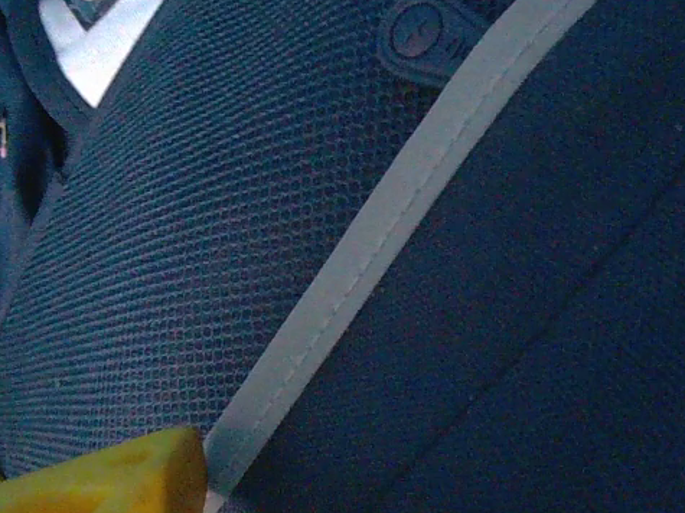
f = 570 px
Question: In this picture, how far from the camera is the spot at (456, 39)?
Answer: 94 mm.

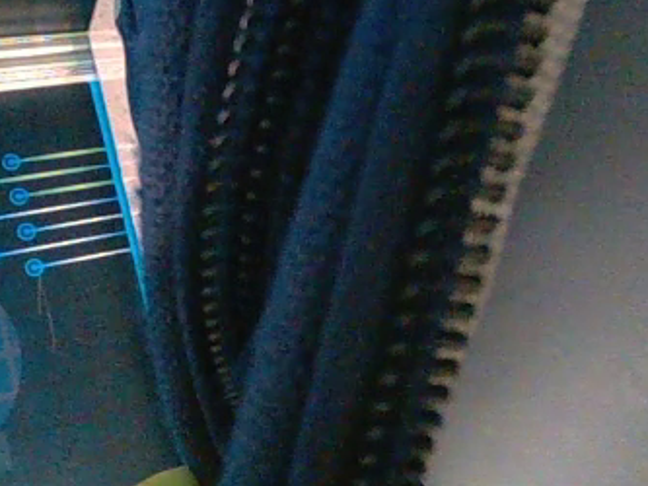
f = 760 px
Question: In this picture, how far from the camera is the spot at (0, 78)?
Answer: 729 mm.

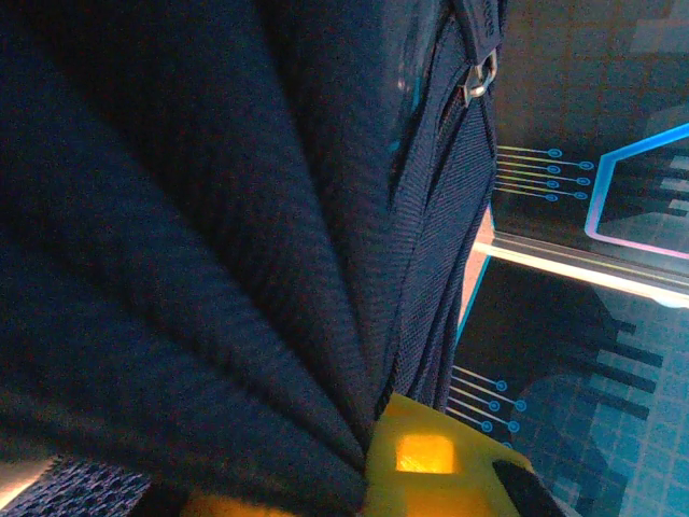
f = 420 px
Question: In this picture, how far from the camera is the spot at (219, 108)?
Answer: 54 mm.

